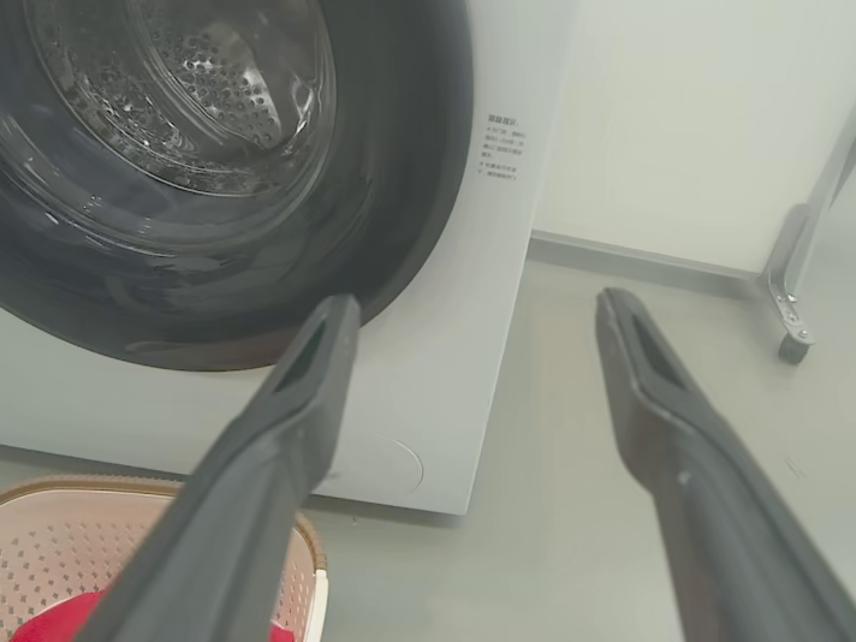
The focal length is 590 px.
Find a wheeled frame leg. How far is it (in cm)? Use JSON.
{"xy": [798, 349], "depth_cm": 97.8}
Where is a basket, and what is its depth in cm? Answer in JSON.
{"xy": [40, 547], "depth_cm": 47.0}
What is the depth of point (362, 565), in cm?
57.6
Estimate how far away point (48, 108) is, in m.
0.449
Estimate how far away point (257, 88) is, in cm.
44.7
